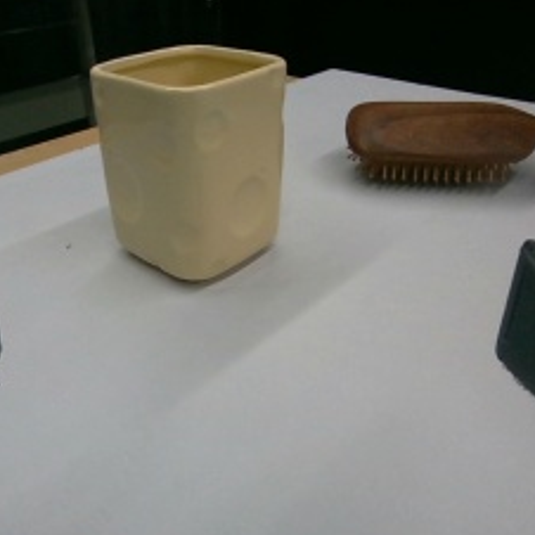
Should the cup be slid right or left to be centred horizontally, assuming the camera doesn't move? Right
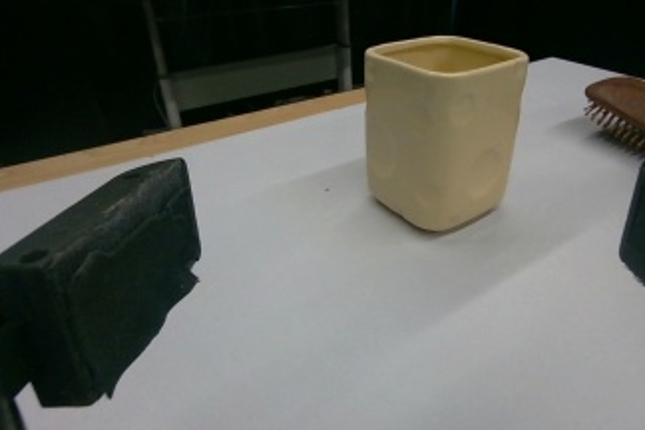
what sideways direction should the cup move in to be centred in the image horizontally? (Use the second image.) Left
